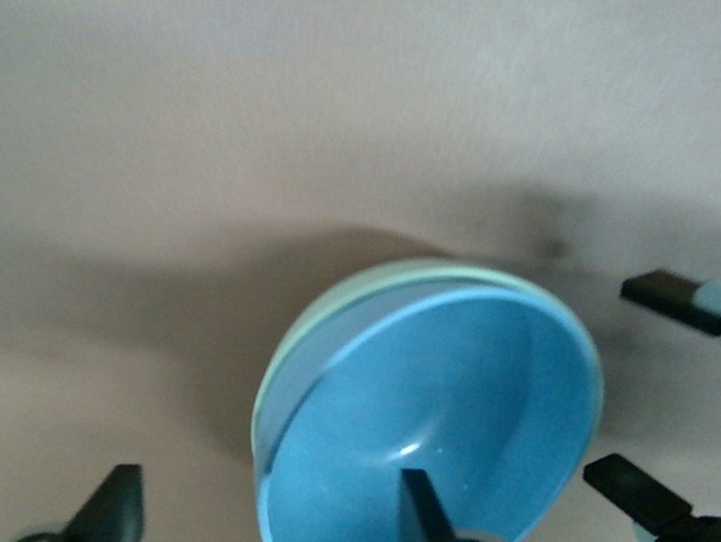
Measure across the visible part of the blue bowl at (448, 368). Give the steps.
True span ≈ 12.3 cm
Edge pixels: (257, 496), (588, 334)
Span in the image = √((588 - 257)² + (496 - 334)²) = 369 px
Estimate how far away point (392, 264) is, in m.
0.218
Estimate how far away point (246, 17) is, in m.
0.192
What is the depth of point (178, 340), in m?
0.243
